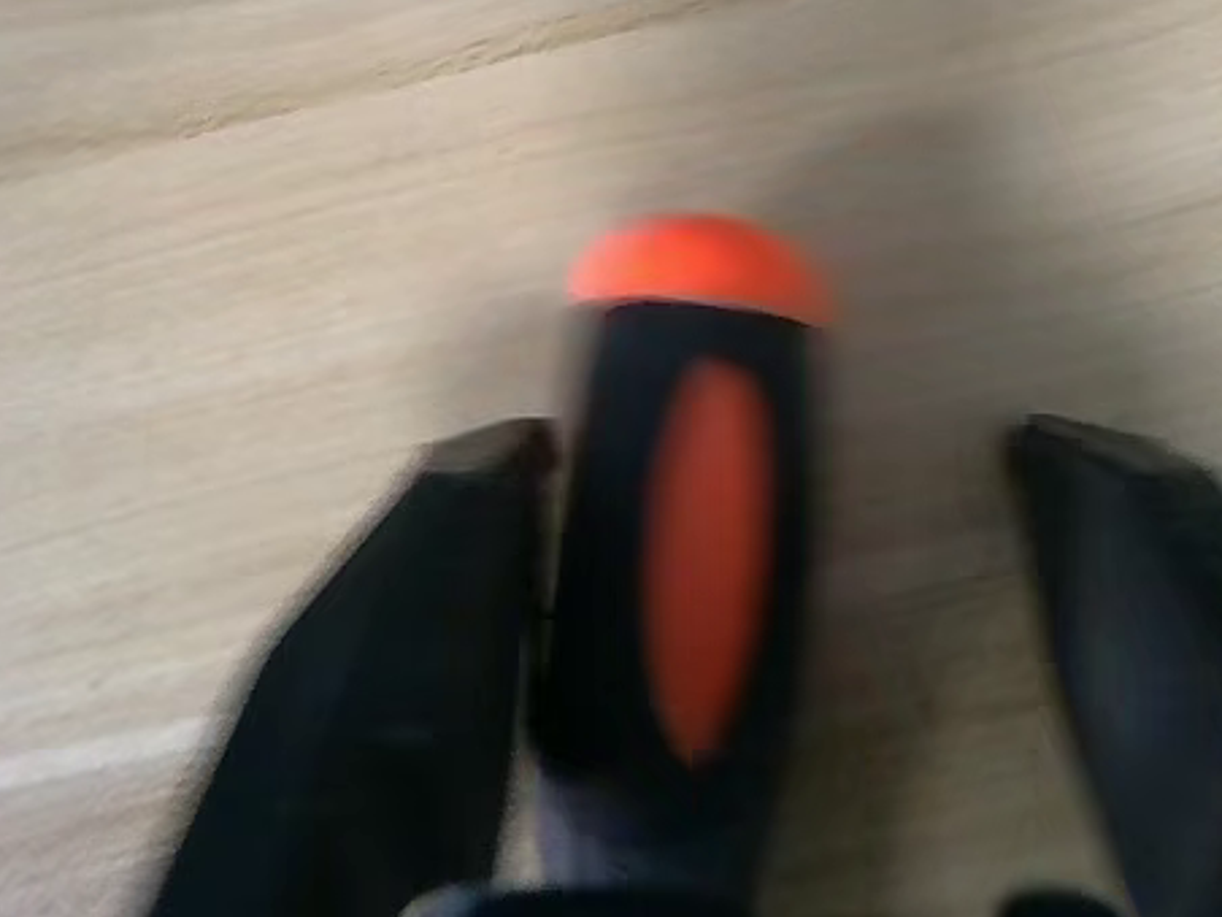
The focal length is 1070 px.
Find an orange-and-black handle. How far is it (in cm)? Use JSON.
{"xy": [666, 691], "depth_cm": 8.9}
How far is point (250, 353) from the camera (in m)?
0.126
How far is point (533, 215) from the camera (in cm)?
12.9
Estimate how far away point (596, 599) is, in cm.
9.3
